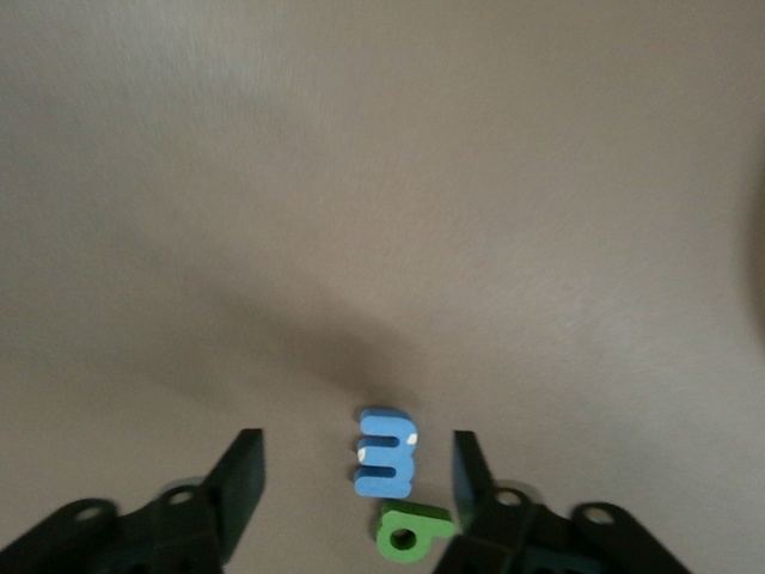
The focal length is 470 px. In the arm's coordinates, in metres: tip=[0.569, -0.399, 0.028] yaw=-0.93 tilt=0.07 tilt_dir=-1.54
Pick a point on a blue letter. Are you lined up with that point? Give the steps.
Blue letter: at (385, 452)
Going straight down, the gripper lands at: (357, 428)
Gap right in the image: about 0.012 m
Gap up in the image: about -0.008 m
Image right, in the arm's axes = (cos(yaw), sin(yaw)) = (cos(-0.93), sin(-0.93)) = (0.598, -0.802)
Image up, in the arm's axes = (-sin(yaw), cos(yaw)) = (0.802, 0.598)
Move = gap right * image right + gap up * image up = 0.012 * (0.598, -0.802) + (-0.008) * (0.802, 0.598) = (0.001, -0.014) m
New position = tip + move = (0.569, -0.399) + (0.001, -0.014) = (0.570, -0.413) m
Distance to move = sqrt(0.001^2 + (-0.014)^2) = 0.014 m
Lined up (within 0.02 m)? 0.014 < 0.02, so yes
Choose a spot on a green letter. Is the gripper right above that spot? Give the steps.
Green letter: at (412, 529)
Going straight down, the gripper lands at: (357, 428)
Gap right in the image: about 0.023 m
Gap up in the image: about -0.043 m
Image right, in the arm's axes = (cos(yaw), sin(yaw)) = (cos(-0.93), sin(-0.93)) = (0.598, -0.802)
Image up, in the arm's axes = (-sin(yaw), cos(yaw)) = (0.802, 0.598)
Move = gap right * image right + gap up * image up = 0.023 * (0.598, -0.802) + (-0.043) * (0.802, 0.598) = (-0.021, -0.044) m
New position = tip + move = (0.569, -0.399) + (-0.021, -0.044) = (0.548, -0.443) m
Distance to move = sqrt((-0.021)^2 + (-0.044)^2) = 0.049 m
Lined up (within 0.02 m)? 0.049 >= 0.02, so no
